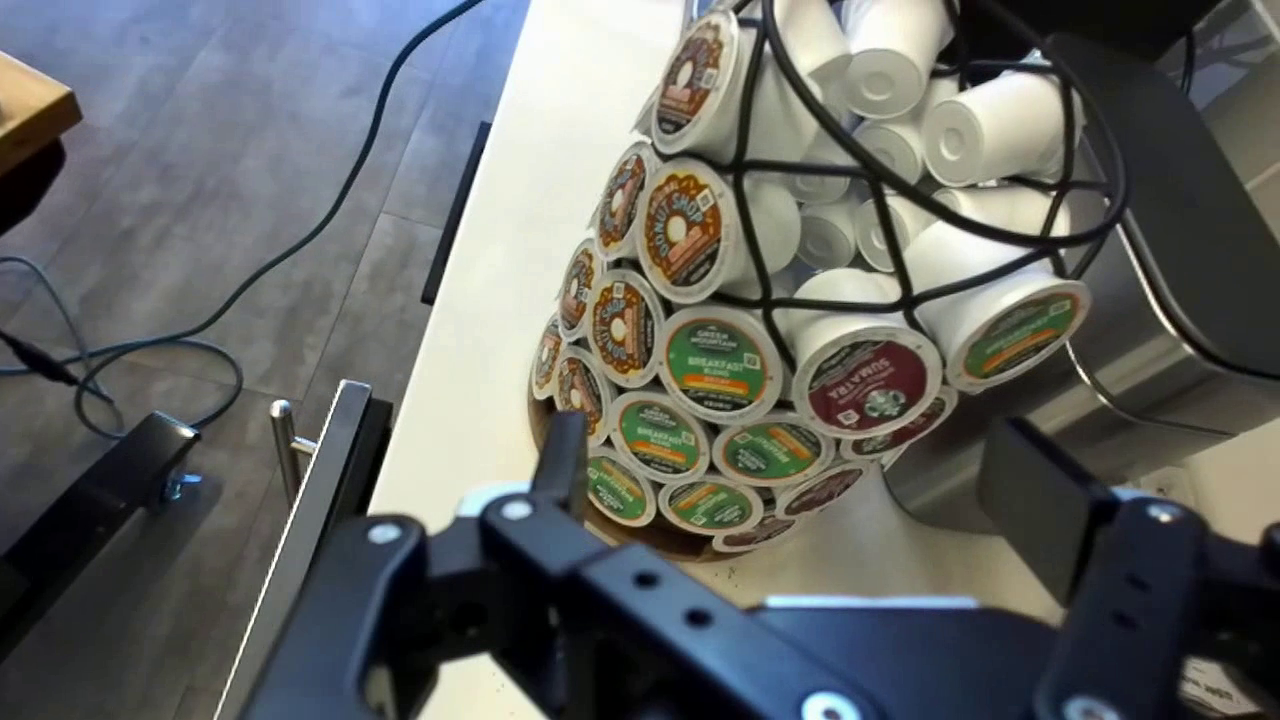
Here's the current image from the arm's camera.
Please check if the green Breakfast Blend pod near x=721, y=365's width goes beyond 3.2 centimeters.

Yep.

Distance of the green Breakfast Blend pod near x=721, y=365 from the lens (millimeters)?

275 millimeters.

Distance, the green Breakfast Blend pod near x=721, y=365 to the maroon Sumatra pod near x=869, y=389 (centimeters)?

5.4 centimeters.

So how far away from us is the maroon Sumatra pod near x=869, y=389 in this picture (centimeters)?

25.1 centimeters.

